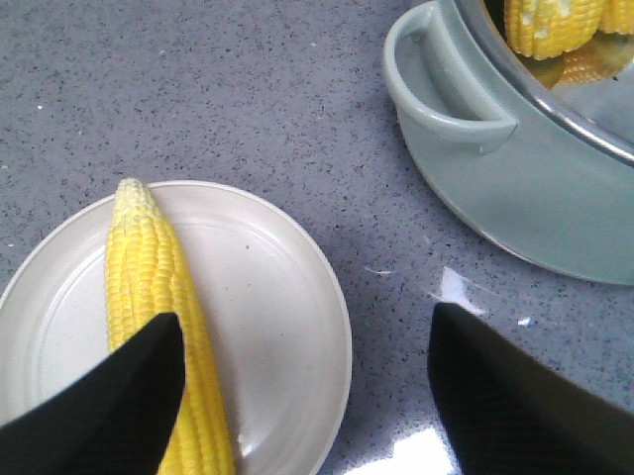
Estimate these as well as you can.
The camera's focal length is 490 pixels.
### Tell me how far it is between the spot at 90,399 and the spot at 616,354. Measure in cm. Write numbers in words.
thirty centimetres

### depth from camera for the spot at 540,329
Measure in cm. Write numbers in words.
twenty-nine centimetres

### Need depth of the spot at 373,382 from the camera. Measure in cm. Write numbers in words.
twenty-eight centimetres

